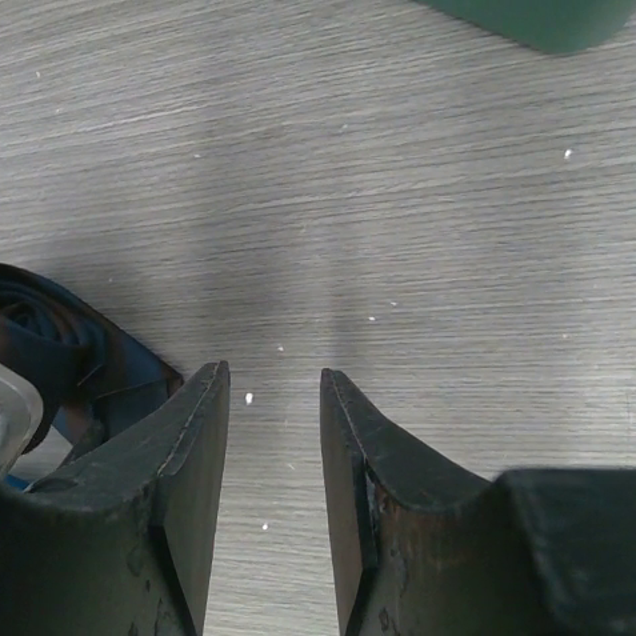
Projected onto the approach axis, the distance from the fingertips to the green divided tray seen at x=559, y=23 comes to 155 millimetres.
The green divided tray is positioned to the gripper's right.
